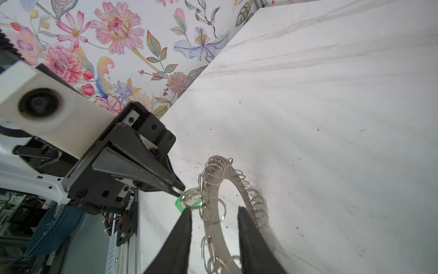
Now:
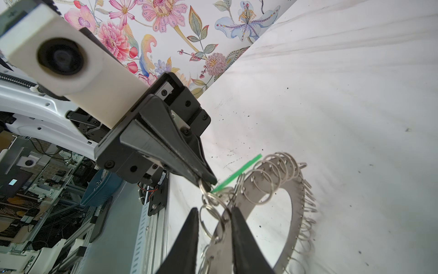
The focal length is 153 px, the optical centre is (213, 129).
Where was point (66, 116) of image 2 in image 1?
[14, 152]
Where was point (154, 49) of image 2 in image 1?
[112, 71]
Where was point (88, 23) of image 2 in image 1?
[30, 46]
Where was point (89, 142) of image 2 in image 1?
[40, 177]
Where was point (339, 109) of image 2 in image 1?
[277, 117]
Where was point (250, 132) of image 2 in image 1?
[213, 144]
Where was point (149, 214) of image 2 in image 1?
[118, 244]
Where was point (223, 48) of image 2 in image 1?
[183, 67]
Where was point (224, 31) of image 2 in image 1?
[183, 53]
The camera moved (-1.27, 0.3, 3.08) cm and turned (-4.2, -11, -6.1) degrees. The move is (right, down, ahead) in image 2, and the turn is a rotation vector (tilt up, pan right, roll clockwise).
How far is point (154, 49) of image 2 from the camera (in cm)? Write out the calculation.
Match in image 1: (112, 71)
Lens distortion: small, but non-square pixels can throw off triangulation
Depth ≈ 57.5 cm
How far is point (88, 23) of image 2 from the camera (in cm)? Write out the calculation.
Match in image 1: (30, 46)
Lens distortion: small, but non-square pixels can throw off triangulation
Depth ≈ 50.2 cm
